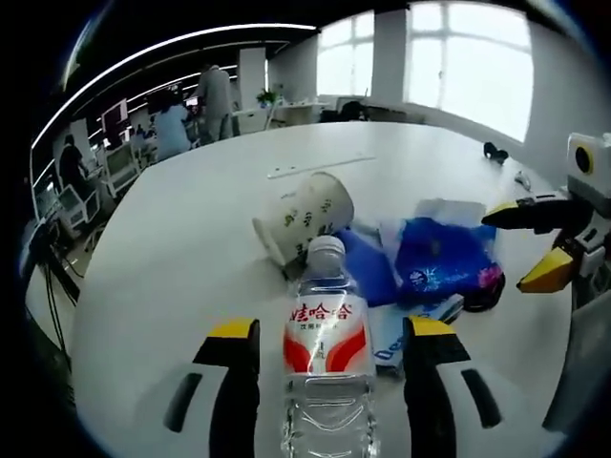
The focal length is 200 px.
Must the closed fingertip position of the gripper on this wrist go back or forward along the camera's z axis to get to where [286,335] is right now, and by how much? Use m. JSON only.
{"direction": "back", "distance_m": 0.021}

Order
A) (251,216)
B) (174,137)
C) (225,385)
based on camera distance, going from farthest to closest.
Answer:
1. (174,137)
2. (251,216)
3. (225,385)

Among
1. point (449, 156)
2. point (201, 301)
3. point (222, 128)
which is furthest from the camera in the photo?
point (222, 128)

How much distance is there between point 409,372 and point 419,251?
0.121 metres

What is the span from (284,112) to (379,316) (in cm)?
399.2

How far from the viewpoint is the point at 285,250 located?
0.557 feet

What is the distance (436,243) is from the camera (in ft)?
0.576

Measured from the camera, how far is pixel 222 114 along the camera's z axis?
186.9 cm

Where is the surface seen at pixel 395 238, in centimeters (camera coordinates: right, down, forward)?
(6.9, 0.3, 18.8)

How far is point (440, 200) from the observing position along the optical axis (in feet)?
0.579

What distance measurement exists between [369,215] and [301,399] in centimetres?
24.9

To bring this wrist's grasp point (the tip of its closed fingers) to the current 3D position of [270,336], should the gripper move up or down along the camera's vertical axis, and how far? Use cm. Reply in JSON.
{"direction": "down", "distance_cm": 3.3}

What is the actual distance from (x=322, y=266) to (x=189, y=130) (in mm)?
2706

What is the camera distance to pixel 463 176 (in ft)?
1.450

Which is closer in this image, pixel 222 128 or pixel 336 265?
pixel 336 265

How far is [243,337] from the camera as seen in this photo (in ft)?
0.269

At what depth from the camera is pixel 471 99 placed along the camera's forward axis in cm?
142.6

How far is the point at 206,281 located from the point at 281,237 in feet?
0.351

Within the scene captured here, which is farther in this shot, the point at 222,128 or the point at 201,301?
the point at 222,128

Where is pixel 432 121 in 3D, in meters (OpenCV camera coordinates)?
(1.355, -1.427, 1.978)

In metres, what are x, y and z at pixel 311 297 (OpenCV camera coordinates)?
(-0.008, 0.036, 0.115)

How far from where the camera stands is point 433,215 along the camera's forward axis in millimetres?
168

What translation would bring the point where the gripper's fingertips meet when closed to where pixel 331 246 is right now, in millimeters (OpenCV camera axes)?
(8, -41, 40)

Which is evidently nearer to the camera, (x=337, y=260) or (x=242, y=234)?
(x=337, y=260)

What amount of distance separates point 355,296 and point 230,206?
0.269 metres

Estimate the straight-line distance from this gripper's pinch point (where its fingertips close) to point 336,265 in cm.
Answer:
4.2

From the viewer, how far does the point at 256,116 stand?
8.153ft
